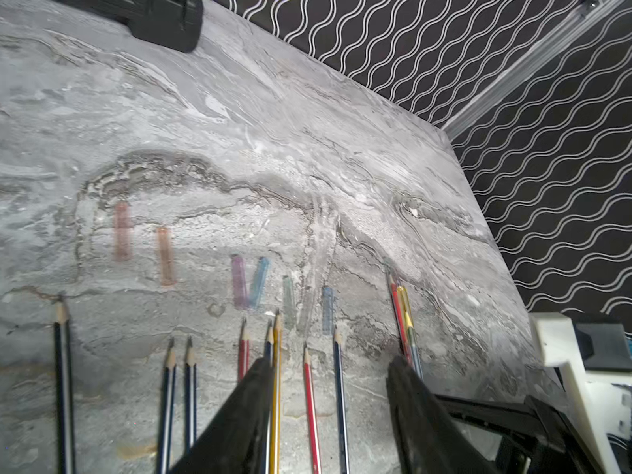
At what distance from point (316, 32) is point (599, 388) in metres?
0.607

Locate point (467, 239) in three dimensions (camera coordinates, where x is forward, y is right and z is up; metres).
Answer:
(0.538, 0.320, -0.004)

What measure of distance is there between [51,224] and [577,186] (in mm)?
800

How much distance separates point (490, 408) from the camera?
0.206m

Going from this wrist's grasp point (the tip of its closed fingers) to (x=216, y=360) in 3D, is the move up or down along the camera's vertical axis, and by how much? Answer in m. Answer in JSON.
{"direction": "down", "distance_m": 0.044}

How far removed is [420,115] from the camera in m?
0.719

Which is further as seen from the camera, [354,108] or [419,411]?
[354,108]

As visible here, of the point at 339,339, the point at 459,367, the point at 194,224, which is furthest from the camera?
the point at 459,367

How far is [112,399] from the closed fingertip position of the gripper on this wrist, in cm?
16.5

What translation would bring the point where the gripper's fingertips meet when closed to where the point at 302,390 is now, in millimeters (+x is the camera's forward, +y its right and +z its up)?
(145, -17, -81)

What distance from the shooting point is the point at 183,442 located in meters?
0.189

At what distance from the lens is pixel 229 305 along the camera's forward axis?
0.240 meters

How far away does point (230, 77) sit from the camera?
35.8 centimetres

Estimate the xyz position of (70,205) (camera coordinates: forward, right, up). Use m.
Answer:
(0.209, -0.182, 0.022)

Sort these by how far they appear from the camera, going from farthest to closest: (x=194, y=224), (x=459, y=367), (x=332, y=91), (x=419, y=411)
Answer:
1. (x=332, y=91)
2. (x=459, y=367)
3. (x=194, y=224)
4. (x=419, y=411)

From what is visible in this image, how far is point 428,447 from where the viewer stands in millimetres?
61

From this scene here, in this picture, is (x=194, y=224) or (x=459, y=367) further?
(x=459, y=367)

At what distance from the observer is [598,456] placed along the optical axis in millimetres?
164

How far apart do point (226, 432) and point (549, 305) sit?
0.708 meters

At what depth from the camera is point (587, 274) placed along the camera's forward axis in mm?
490

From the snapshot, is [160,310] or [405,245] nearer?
[160,310]

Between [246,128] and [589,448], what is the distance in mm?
408

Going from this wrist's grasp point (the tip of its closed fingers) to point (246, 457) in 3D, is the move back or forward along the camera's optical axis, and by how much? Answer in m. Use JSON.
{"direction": "back", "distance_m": 0.020}

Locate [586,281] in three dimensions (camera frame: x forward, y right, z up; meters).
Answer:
(0.489, 0.531, -0.081)

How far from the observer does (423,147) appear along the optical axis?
613 mm

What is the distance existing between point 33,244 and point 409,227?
16.89 inches

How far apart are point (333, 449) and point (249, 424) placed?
0.204 m
